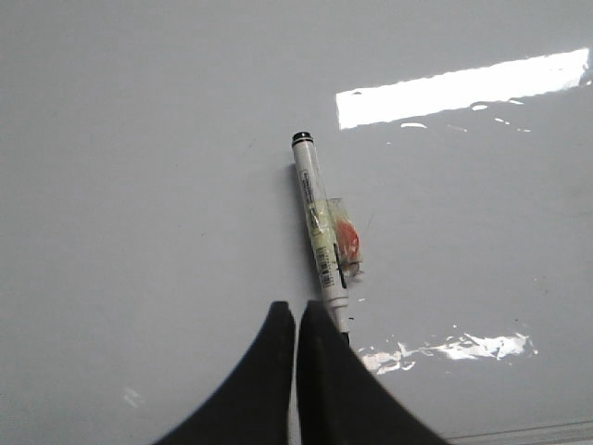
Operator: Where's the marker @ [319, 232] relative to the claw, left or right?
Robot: The marker @ [319, 232]? right.
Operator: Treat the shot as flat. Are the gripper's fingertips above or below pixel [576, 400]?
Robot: The gripper's fingertips appear above pixel [576, 400] in the shot.
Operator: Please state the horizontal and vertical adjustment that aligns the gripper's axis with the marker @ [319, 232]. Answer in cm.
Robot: It's 1.6 cm to the right and 4.2 cm down.
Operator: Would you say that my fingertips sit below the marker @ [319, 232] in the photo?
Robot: Yes.
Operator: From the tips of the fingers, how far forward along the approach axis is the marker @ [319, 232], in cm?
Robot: 15.6 cm in the pointing direction.
